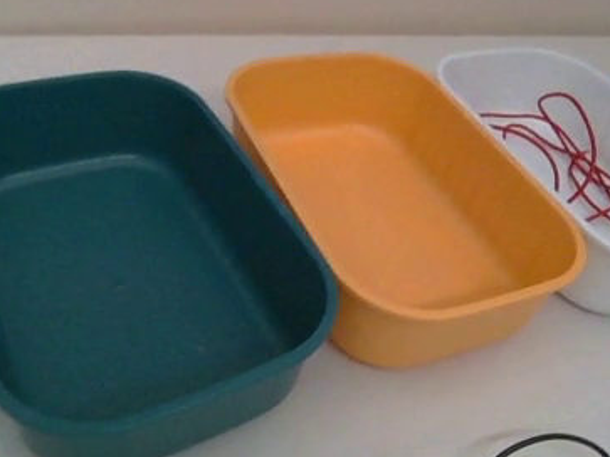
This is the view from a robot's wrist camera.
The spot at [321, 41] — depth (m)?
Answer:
0.65
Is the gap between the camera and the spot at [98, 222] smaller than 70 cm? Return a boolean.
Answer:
true
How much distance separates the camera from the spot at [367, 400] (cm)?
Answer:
35
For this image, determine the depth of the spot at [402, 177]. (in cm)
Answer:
50
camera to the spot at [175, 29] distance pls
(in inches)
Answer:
24
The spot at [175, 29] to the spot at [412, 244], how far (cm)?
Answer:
32
